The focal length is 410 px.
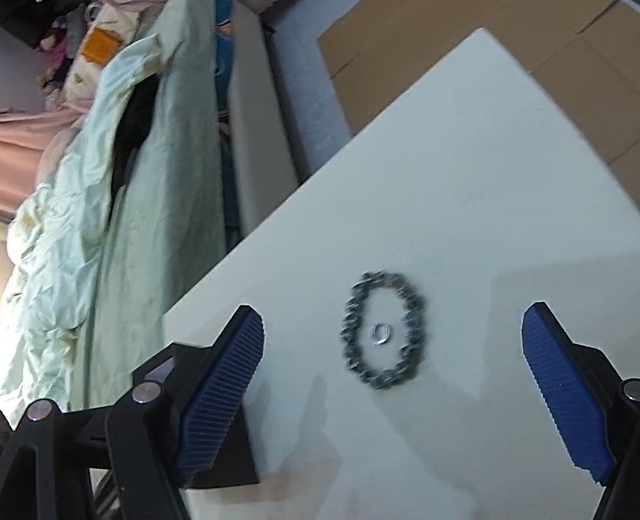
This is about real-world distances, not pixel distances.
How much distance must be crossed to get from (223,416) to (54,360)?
42.89 inches

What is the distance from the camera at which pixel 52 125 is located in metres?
1.640

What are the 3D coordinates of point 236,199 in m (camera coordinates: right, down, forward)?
(-0.160, -0.110, 0.766)

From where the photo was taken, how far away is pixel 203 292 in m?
0.414

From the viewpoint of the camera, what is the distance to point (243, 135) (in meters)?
0.865

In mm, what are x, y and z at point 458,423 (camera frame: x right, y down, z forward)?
(68, 88, 194)

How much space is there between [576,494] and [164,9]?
1568mm

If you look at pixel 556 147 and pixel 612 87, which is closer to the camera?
pixel 556 147

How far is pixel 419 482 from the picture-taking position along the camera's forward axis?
0.202 m

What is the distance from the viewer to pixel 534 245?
7.20 inches

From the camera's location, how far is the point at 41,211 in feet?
4.307

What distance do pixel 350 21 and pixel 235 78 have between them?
45.1 cm

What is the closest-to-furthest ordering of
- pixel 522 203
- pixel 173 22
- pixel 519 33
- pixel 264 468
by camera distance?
pixel 522 203 < pixel 264 468 < pixel 519 33 < pixel 173 22

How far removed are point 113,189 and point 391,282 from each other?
731 mm

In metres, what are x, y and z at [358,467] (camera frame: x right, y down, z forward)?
(0.019, 0.131, 0.234)

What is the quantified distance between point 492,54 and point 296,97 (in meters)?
1.100

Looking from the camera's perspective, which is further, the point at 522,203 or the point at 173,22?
the point at 173,22

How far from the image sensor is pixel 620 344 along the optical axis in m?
0.141

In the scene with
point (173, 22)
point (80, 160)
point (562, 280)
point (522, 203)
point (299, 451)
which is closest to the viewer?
point (562, 280)

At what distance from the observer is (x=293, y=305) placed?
309 mm

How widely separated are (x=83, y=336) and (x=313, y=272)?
2.445ft

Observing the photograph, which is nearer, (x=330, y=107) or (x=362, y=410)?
(x=362, y=410)

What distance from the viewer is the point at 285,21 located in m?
1.467
